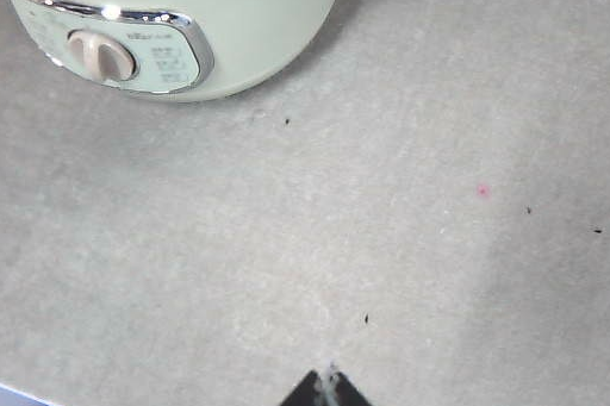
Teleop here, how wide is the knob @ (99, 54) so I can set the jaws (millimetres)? Approx. 37 millimetres
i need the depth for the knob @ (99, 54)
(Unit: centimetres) Approx. 32.4 centimetres
